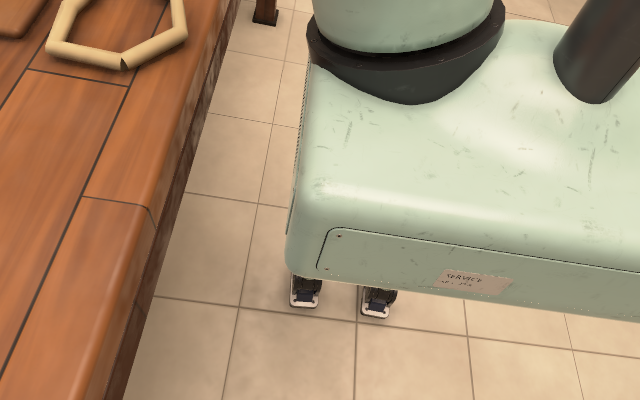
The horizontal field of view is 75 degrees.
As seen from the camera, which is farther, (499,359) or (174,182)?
(499,359)

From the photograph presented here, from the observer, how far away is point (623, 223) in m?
0.265

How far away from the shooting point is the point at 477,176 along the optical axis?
0.269 metres

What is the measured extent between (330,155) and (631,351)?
1319mm

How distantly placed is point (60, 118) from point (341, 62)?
9.56 inches

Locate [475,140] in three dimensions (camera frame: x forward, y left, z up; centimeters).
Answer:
(28.8, -10.8, 4.1)

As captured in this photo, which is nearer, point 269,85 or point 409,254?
point 409,254

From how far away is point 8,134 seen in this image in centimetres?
33.6

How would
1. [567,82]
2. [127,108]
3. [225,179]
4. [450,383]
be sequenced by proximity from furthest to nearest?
[225,179] > [450,383] > [127,108] > [567,82]

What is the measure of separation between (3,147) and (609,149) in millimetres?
455

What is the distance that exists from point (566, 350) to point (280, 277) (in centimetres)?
79.6

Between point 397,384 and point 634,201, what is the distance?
84.6cm

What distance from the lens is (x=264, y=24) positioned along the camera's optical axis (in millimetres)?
1575

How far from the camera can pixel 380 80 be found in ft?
0.959

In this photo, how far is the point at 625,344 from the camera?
1.159 metres

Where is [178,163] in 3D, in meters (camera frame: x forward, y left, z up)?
(0.407, 0.139, 0.036)

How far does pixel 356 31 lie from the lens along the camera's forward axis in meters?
0.283

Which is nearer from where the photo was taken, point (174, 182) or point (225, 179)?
point (174, 182)

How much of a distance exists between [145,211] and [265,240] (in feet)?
2.663

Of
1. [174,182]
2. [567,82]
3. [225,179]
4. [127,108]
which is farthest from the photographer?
[225,179]

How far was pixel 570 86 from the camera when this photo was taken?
0.928 feet

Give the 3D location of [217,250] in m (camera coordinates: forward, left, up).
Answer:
(1.094, 0.270, -0.133)

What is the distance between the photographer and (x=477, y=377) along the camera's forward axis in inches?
41.05
